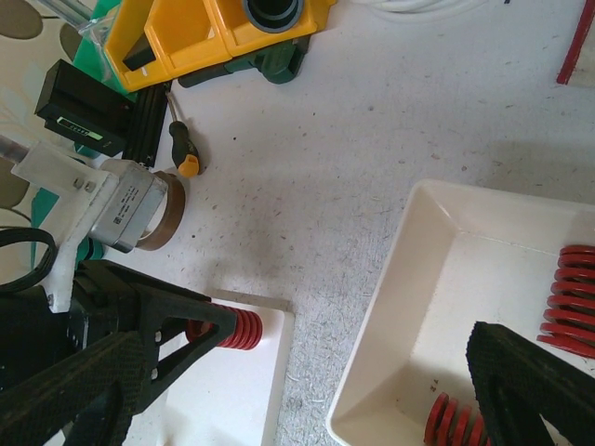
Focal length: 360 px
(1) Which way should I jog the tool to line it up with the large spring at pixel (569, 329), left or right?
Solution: right
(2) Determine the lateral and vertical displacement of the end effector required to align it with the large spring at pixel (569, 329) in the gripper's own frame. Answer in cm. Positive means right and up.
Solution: [13.2, -5.4]
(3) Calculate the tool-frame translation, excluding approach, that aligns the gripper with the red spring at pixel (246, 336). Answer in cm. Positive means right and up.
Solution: [-3.8, -11.9]
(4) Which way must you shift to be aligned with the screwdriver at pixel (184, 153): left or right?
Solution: left
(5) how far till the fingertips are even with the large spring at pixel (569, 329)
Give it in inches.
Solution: 2.5
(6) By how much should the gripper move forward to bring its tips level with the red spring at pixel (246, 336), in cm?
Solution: 12.4
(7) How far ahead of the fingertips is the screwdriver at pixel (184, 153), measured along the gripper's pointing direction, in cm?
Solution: 34.1
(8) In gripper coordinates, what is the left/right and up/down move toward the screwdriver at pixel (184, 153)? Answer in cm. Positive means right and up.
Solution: [-13.7, -4.7]
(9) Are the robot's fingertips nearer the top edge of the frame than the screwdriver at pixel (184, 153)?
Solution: no
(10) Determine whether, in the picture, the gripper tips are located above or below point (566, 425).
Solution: above
